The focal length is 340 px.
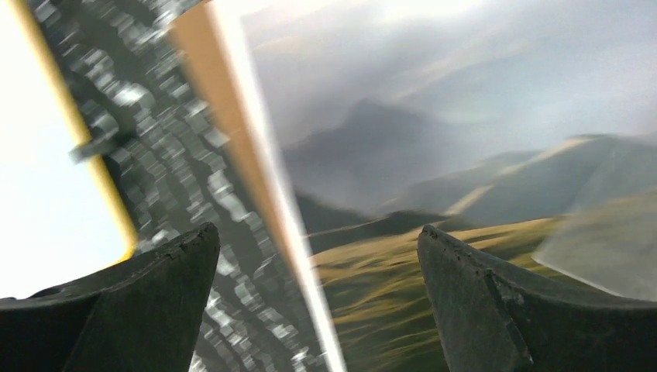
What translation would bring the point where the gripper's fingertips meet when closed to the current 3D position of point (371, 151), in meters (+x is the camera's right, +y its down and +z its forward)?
(0.041, -0.047, 0.115)

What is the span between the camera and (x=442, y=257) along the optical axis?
119 mm

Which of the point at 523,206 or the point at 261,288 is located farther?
the point at 261,288

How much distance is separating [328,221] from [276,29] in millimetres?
160

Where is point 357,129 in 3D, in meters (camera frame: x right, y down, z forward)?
(0.027, -0.047, 0.260)

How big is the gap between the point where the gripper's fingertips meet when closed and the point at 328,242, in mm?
161

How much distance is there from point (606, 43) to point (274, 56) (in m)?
0.215

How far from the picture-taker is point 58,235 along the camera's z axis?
30.6cm

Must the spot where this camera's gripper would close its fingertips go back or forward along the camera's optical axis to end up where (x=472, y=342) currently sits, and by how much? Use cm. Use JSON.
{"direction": "back", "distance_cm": 5.4}

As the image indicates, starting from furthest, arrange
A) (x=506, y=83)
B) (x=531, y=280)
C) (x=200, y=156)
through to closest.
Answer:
(x=200, y=156), (x=506, y=83), (x=531, y=280)

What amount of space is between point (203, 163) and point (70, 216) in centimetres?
13.5

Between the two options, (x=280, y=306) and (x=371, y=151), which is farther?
(x=280, y=306)

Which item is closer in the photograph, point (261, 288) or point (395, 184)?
point (395, 184)

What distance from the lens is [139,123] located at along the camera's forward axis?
0.313 m

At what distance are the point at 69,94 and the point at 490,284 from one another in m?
0.384

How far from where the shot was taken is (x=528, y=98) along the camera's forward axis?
22.2 centimetres

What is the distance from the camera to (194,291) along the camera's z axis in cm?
12.0

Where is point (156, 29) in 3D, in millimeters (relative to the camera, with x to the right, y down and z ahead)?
(-137, -131, 273)

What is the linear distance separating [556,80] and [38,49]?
406 millimetres

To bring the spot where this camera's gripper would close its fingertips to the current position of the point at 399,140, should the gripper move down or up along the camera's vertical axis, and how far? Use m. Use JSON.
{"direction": "up", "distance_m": 0.055}

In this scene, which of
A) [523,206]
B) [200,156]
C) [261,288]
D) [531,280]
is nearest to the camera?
[531,280]

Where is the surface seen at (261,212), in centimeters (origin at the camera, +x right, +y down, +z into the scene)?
(-5.7, 2.2, 31.7)

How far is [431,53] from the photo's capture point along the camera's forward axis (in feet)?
0.743

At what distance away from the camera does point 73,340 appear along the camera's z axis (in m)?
0.062

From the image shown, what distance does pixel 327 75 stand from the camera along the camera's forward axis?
0.250m

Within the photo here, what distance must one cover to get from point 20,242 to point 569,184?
44.6 cm

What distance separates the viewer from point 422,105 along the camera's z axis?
9.49 inches
